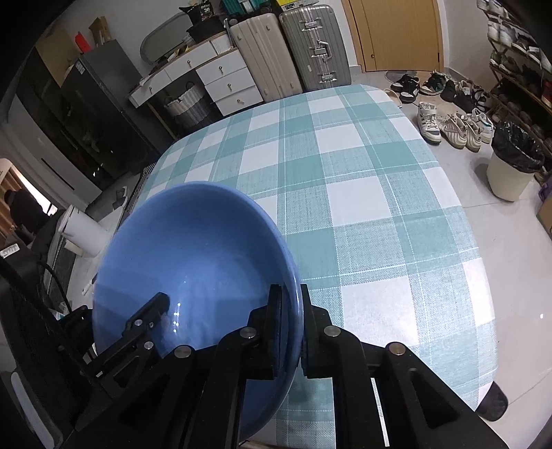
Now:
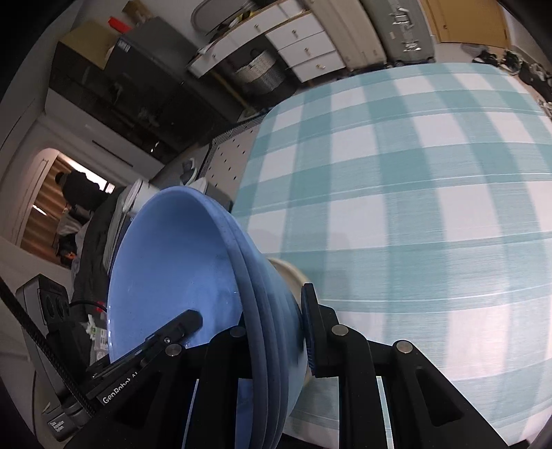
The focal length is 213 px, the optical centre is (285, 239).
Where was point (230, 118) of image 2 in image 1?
[159, 149]
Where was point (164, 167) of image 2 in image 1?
[101, 193]
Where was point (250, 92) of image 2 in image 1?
[180, 124]
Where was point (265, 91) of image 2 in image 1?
[191, 124]
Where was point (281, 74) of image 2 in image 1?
[207, 108]
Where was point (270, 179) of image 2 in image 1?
hidden
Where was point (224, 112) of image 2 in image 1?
[154, 143]
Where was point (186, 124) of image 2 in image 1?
[122, 152]
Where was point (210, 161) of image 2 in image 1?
[139, 190]
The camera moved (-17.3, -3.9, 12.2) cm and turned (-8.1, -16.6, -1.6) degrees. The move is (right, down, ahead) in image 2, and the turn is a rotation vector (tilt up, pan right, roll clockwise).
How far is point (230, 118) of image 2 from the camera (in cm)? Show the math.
In image 1: (159, 149)
Lens distortion: too large to triangulate
Estimated depth ≈ 162.9 cm
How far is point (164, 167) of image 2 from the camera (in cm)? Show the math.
In image 1: (101, 193)
Lens distortion: too large to triangulate
Estimated depth ≈ 247.0 cm
